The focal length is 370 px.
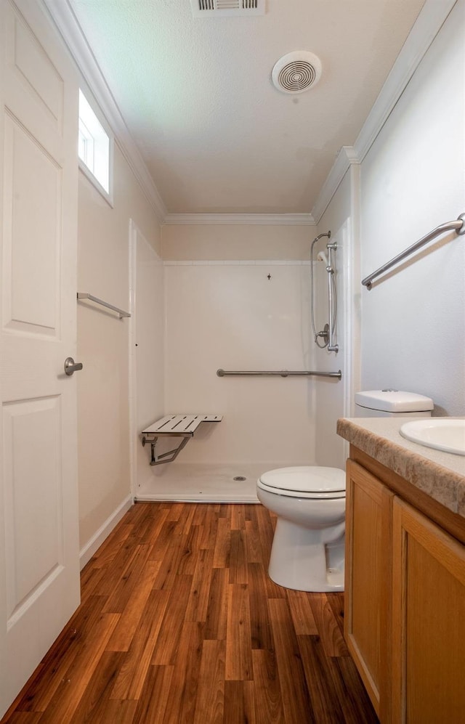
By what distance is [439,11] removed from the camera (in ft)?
3.93

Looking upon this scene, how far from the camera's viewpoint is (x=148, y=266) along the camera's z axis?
8.71 ft

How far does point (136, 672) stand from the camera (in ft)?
3.37

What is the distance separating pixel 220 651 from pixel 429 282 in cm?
138

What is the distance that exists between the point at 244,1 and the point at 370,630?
1.89 m

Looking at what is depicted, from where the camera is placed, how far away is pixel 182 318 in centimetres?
316

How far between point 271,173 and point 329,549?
219cm

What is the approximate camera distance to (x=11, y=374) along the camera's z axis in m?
0.93

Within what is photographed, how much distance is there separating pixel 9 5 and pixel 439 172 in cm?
132

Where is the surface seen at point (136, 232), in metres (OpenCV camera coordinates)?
(-0.61, -0.83, 2.34)

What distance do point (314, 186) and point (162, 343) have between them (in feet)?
5.50

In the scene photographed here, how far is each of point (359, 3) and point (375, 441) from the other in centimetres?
150

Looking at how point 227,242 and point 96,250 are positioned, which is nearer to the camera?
point 96,250

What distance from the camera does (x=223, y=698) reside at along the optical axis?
951 mm

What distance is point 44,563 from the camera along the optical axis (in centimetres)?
108

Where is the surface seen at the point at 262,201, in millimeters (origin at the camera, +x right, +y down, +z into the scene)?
(231, -1232, 2814)

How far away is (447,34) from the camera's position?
1.19 metres

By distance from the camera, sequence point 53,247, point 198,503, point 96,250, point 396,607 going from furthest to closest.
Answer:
point 198,503 > point 96,250 > point 53,247 > point 396,607

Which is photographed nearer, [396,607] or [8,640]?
[396,607]

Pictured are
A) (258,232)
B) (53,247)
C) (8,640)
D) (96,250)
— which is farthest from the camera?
(258,232)

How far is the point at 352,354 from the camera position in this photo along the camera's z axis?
2.09m

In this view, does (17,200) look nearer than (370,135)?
Yes

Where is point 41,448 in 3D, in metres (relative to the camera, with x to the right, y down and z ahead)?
(-0.56, 0.25, 1.07)
